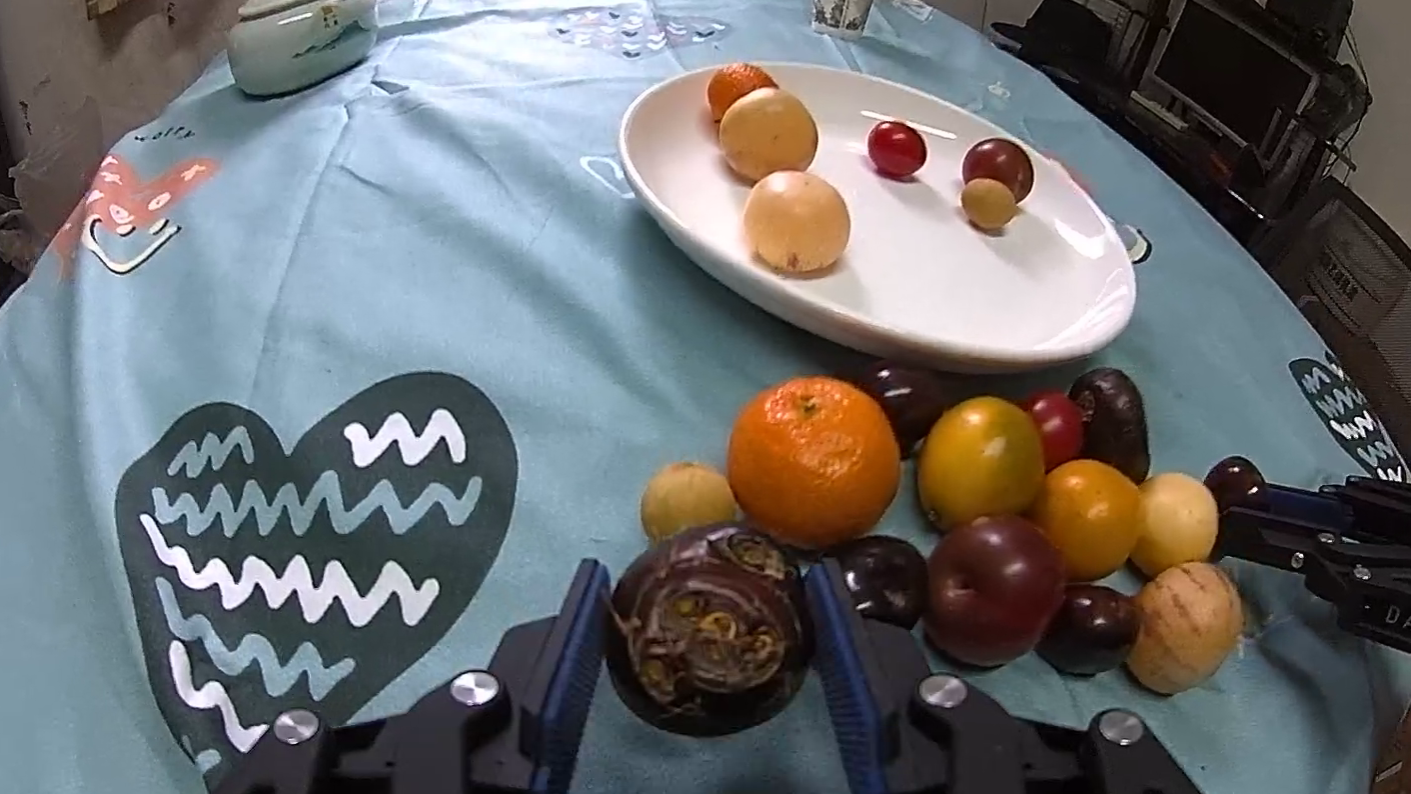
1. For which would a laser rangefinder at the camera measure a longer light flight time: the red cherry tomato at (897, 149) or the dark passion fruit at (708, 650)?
the red cherry tomato
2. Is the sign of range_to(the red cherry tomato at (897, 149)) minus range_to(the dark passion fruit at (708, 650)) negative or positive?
positive
